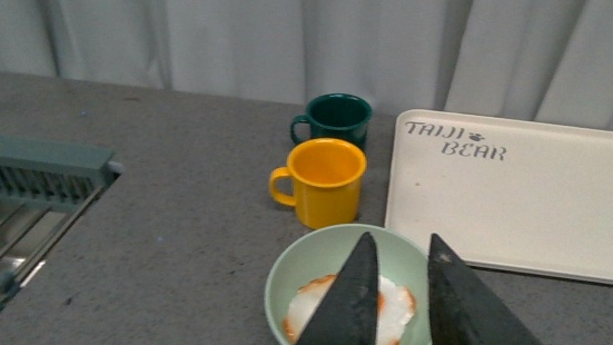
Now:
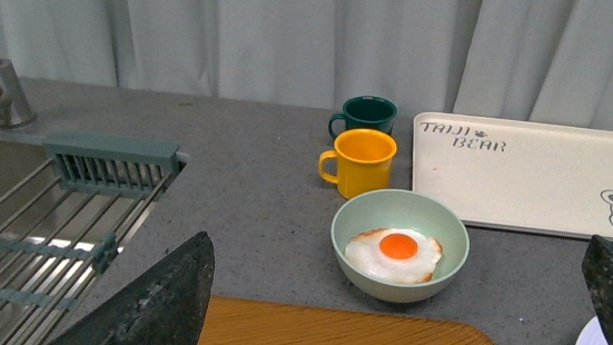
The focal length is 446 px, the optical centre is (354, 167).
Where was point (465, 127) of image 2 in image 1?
[458, 128]
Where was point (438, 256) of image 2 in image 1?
[410, 315]
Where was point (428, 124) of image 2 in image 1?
[415, 123]
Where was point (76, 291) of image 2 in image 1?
out of view
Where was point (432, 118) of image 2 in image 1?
[419, 117]
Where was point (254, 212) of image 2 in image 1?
[188, 243]
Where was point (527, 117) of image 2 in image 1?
[533, 116]
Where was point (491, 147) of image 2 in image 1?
[488, 154]
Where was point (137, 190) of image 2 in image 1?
[68, 204]
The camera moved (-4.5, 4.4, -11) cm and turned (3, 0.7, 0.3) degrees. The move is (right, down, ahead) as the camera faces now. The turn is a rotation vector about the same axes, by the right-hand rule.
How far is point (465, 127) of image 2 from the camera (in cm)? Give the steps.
In image 1: (458, 128)
Lens distortion: small
With the camera's turn undone = (458, 128) rotated by (-3, -0.7, -0.3) degrees = (452, 151)
Disparity in y = 151 - 127 = 24 px
Pixels from centre = 151 - 167 = -16 px
Depth = (focal length × move down - pixels from centre × move ahead) / disparity = (446 × 4.4 - (-16) × (-11)) / 24 = (1962.4 - 176) / 24 = 1786.4 / 24 = 74.4 cm
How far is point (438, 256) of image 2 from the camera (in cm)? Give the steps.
In image 1: (410, 315)
Lens distortion: small
With the camera's turn undone = (410, 315) rotated by (-3, -0.7, -0.3) degrees = (406, 341)
Disparity in y = 341 - 256 = 85 px
Pixels from centre = 341 - 167 = 174 px
Depth = (focal length × move down - pixels from centre × move ahead) / disparity = (446 × 4.4 - 174 × (-11)) / 85 = (1962.4 - (-1914)) / 85 = 3876.4 / 85 = 45.6 cm
